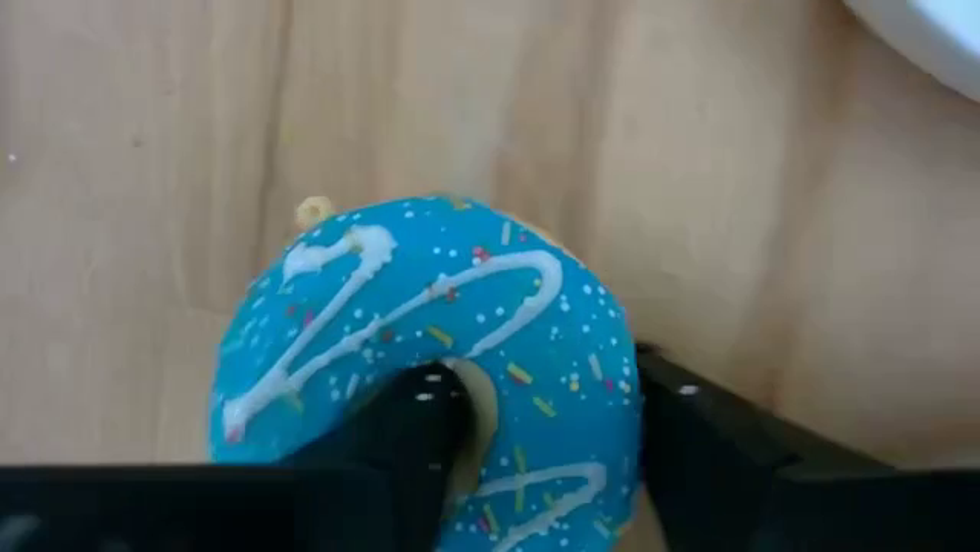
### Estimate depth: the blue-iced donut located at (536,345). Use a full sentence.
In this image, the depth of the blue-iced donut located at (536,345) is roughly 8.3 centimetres.

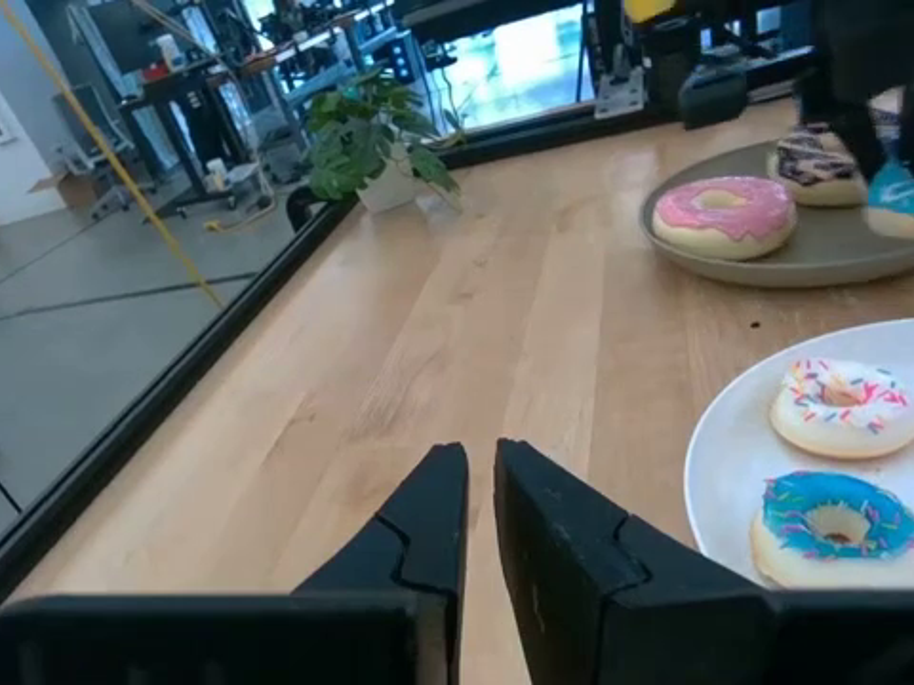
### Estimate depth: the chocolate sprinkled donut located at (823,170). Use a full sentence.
In this image, the depth of the chocolate sprinkled donut located at (823,170) is roughly 38.8 centimetres.

